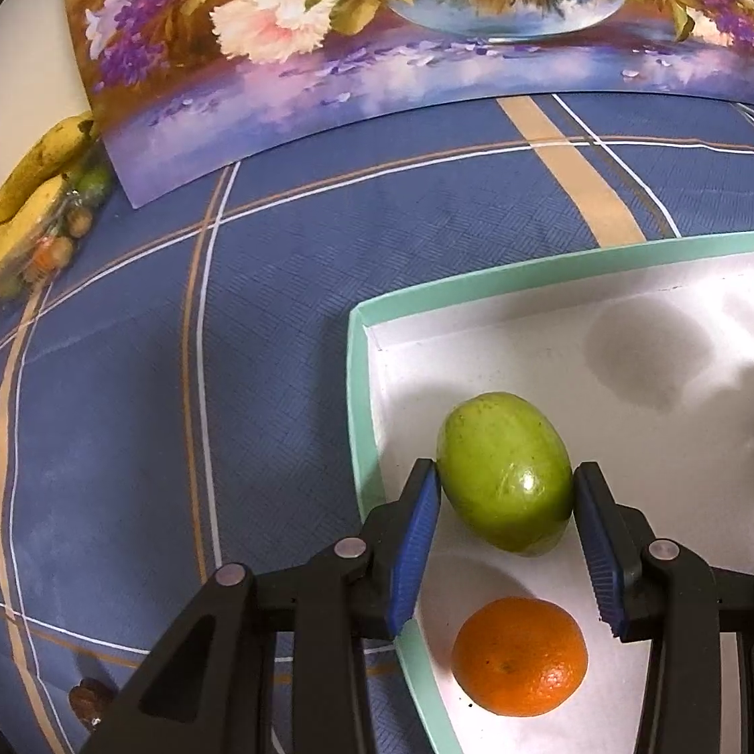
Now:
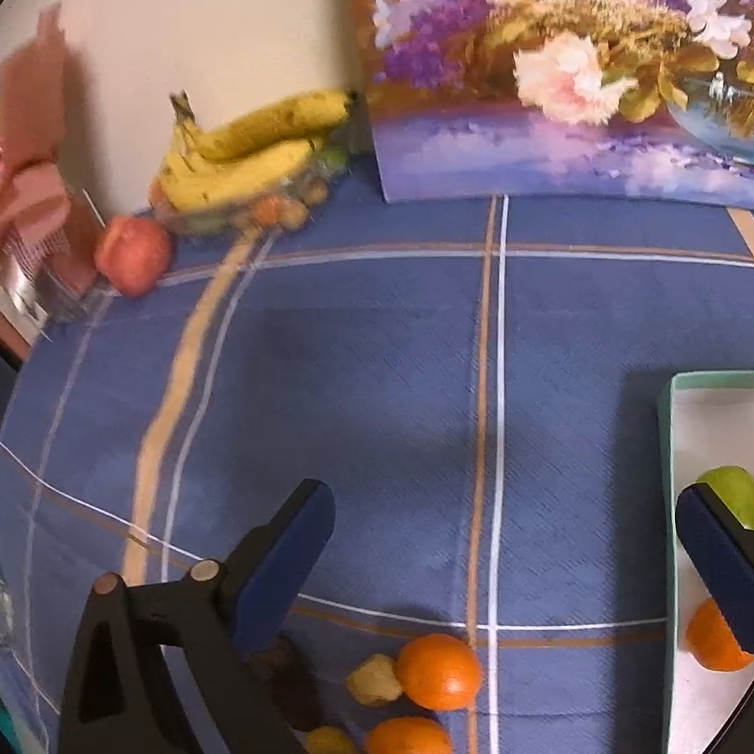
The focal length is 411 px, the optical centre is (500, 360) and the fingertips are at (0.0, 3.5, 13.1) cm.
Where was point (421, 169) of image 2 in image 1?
[154, 164]
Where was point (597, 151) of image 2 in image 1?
[318, 79]
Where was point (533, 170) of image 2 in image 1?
[257, 124]
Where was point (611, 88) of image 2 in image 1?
[318, 8]
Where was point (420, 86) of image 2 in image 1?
[133, 81]
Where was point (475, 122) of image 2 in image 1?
[189, 97]
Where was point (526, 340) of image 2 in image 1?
[225, 314]
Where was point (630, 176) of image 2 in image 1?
[364, 95]
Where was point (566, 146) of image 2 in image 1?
[283, 86]
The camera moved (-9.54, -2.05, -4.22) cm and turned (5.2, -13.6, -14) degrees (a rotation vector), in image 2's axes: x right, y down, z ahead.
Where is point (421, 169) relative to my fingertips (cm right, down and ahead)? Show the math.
In image 1: (154, 164)
Lens distortion: too large to triangulate
Estimated depth: about 29.6 cm
Right of the camera: about -6.3 cm
Down from the camera: about -15.1 cm
Offset = (right, down, depth) - fingertips = (-6.3, -15.1, 29.6) - (0.0, 3.5, 13.1) = (-6.3, -18.6, 16.5) cm
Would closing now pinch that exact spot? no
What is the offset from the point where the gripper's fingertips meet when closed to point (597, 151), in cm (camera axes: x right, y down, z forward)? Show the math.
In image 1: (318, 79)
Lens distortion: too large to triangulate
Estimated depth: about 28.0 cm
Right of the camera: about 7.5 cm
Down from the camera: about -16.1 cm
Offset = (right, down, depth) - fingertips = (7.5, -16.1, 28.0) - (0.0, 3.5, 13.1) = (7.5, -19.6, 14.9) cm
Would closing now pinch that exact spot? no
